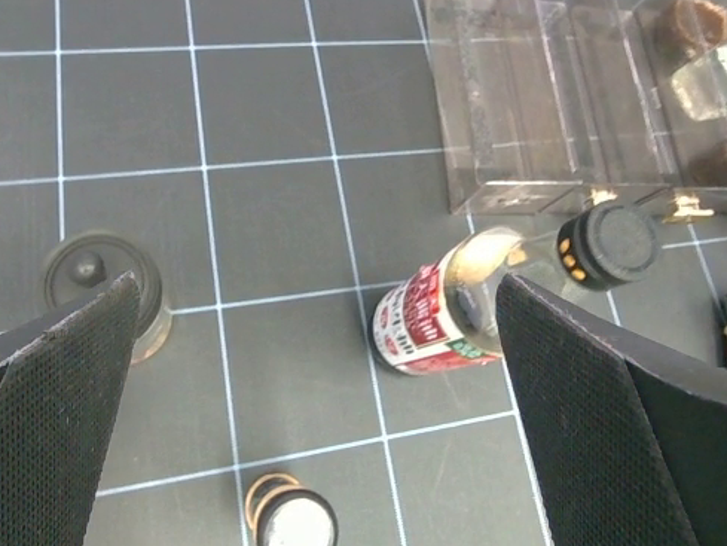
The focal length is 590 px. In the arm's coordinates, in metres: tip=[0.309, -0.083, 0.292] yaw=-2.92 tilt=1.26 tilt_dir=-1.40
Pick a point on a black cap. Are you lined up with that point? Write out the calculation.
Black cap: at (607, 249)
Going straight down, the gripper lands at: (247, 388)
Error right in the picture: about 0.110 m
Error up in the picture: about 0.027 m
Picture right, in the arm's axes = (cos(yaw), sin(yaw)) = (cos(-2.92), sin(-2.92)) = (-0.976, -0.220)
Picture up, in the arm's axes = (-sin(yaw), cos(yaw)) = (0.220, -0.976)
Move = error right * picture right + error up * picture up = 0.110 * (-0.976, -0.220) + 0.027 * (0.220, -0.976) = (-0.101, -0.051) m
New position = tip + move = (0.309, -0.083) + (-0.101, -0.051) = (0.208, -0.134) m
Length of the move = sqrt((-0.101)^2 + (-0.051)^2) = 0.113 m
Lined up (within 0.02 m)? 0.113 >= 0.02, so no
